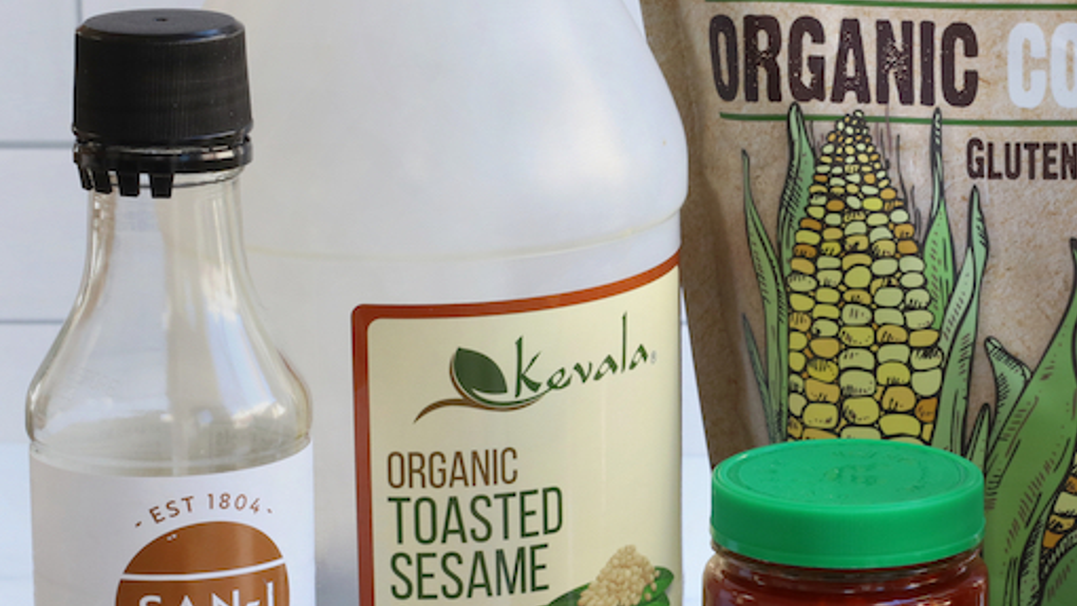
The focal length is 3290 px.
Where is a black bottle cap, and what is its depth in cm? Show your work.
Location: (159, 98)
Endpoints: (83, 182), (235, 20)
Size in the image = √((235 − 83)² + (182 − 20)²) = 222 px
Physical size ≈ 4.5 cm
Depth = focal length × physical size / size in the image = 3290 × 4.5 / 222 = 66.7 cm
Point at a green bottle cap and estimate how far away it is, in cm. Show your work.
Location: (845, 505)
Endpoints: (710, 503), (983, 505)
Size in the image = √((983 − 710)² + (505 − 503)²) = 273 px
Physical size ≈ 5.6 cm
Depth = focal length × physical size / size in the image = 3290 × 5.6 / 273 = 67.5 cm
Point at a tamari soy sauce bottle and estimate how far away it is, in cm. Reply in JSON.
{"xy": [172, 552], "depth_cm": 68.0}
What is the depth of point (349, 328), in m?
0.712
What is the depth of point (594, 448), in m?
0.736
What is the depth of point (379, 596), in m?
0.725
